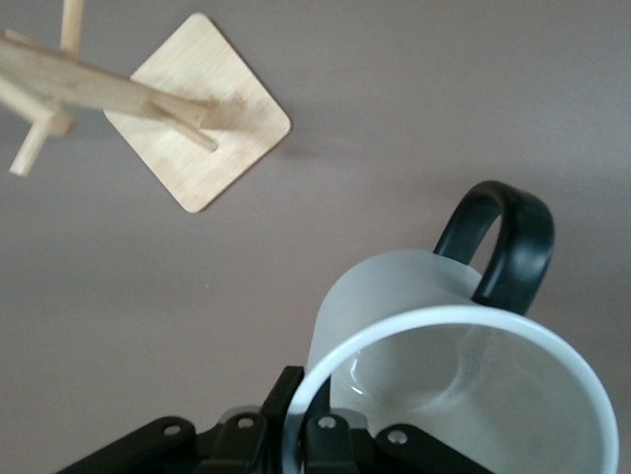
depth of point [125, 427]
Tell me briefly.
Point [125, 427] lies at roughly 57.3 centimeters from the camera.
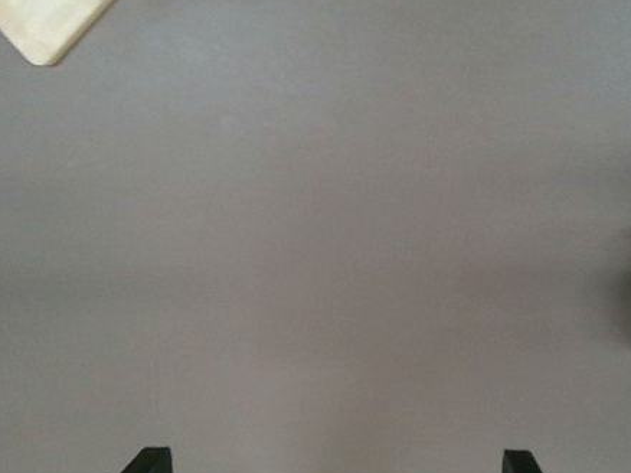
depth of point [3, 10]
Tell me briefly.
Point [3, 10] lies at roughly 54.6 centimeters from the camera.
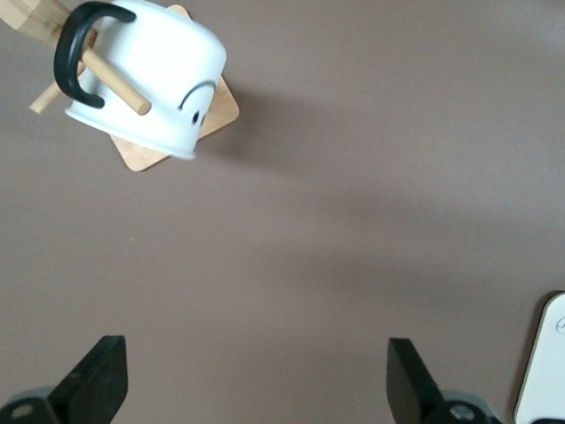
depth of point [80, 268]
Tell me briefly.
Point [80, 268] lies at roughly 59.1 centimeters from the camera.
